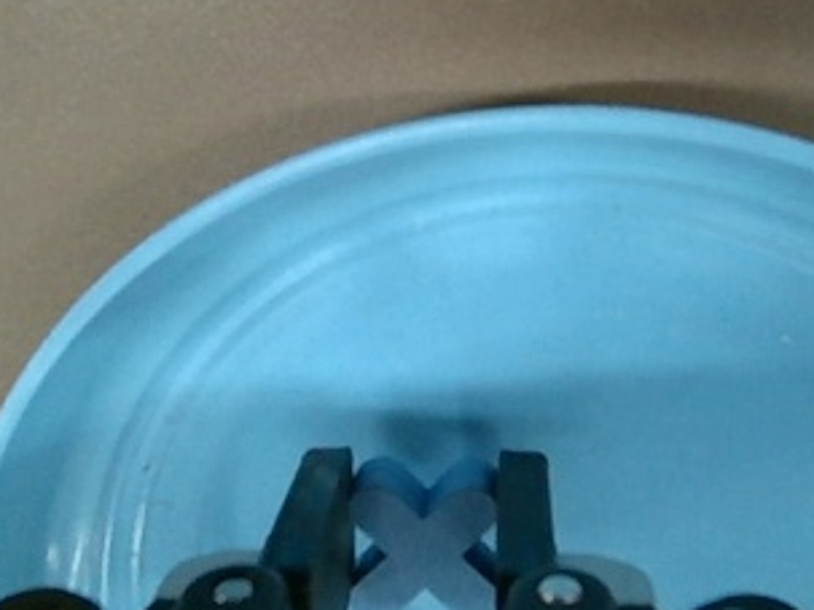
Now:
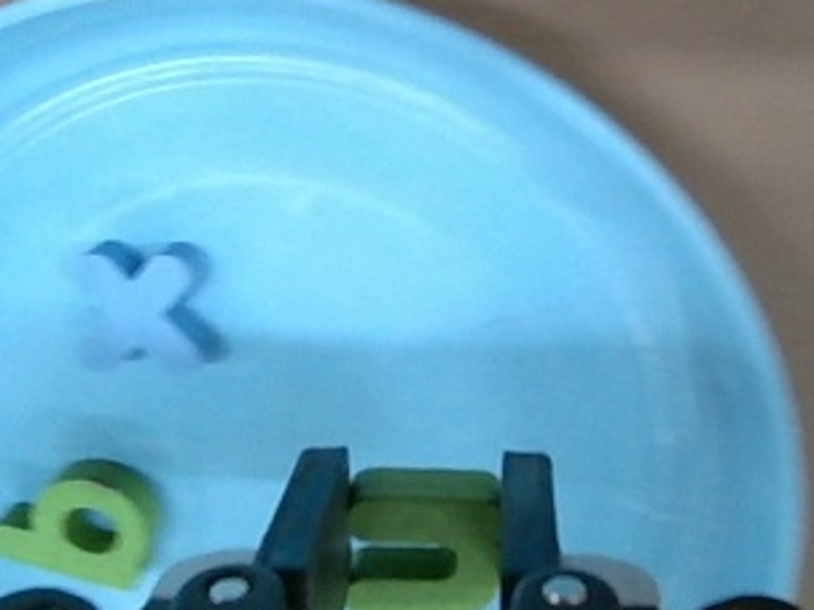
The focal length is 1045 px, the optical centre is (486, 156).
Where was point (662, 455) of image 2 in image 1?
out of view
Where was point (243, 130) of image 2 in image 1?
[543, 275]
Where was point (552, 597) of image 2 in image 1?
on the gripper
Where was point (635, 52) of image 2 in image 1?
out of view
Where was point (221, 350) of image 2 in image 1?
hidden
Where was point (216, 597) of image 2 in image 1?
on the gripper
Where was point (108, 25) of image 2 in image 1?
[396, 171]
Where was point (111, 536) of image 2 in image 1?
out of view
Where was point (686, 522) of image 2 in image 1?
out of view
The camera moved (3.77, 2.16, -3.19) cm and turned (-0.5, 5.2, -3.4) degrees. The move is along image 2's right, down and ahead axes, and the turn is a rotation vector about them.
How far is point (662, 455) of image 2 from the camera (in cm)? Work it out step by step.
Match in image 1: out of view, so can't triangulate
Depth by eye ~ 20.1 cm
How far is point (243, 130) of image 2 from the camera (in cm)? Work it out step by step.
Match in image 1: (543, 275)
Lens distortion: small
Corrected for the turn = (543, 275) rotated by (0.5, -5.2, 3.4) degrees = (441, 266)
Shift in x = 441 - 243 = 198 px
Pixels from centre = 441 - 486 = -45 px
Depth = (focal length * move right - pixels from centre * move ahead) / shift = (1045 * 3.77 - (-45) * (-3.19)) / 198 = (3939.65 - 143.55) / 198 = 3796.1 / 198 = 19.2 cm
